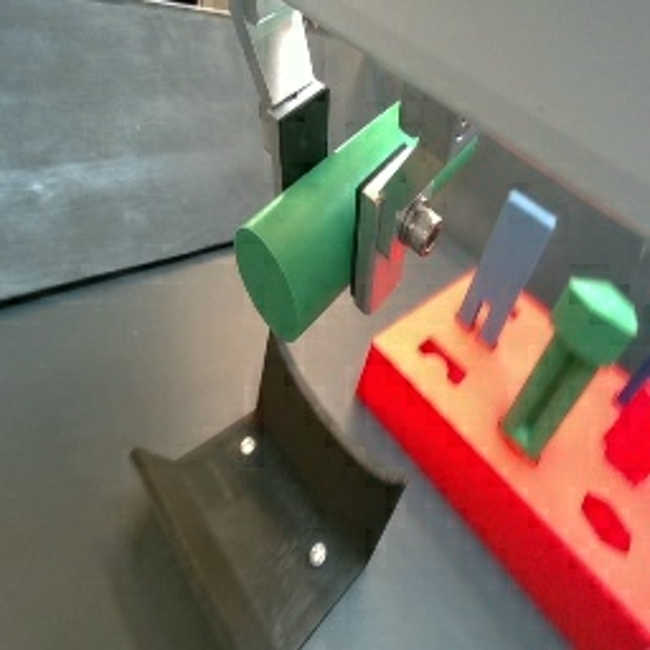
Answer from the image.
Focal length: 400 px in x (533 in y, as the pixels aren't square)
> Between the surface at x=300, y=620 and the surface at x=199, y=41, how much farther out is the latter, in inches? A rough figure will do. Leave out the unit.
9
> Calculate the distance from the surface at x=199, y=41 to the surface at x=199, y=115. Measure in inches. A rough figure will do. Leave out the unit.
3
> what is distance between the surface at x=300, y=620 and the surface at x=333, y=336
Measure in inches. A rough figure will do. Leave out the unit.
8
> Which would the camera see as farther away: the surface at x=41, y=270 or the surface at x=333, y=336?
surface at x=333, y=336
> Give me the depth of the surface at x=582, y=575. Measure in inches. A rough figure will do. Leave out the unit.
10
